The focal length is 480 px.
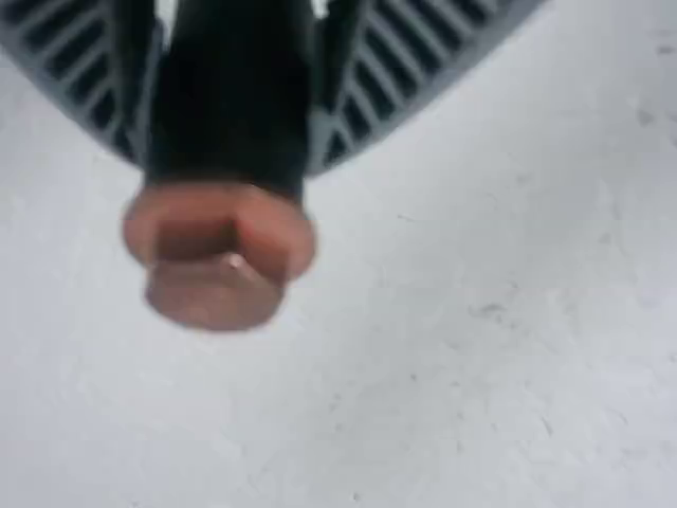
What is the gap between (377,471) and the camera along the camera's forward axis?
8.69 inches

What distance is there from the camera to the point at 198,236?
0.10 meters

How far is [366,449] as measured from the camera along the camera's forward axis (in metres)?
0.23

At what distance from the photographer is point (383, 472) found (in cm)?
22.0

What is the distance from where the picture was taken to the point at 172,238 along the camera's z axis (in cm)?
10.1

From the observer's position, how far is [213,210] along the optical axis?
0.325ft

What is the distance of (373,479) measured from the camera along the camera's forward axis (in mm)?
219

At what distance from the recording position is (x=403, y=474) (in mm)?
217
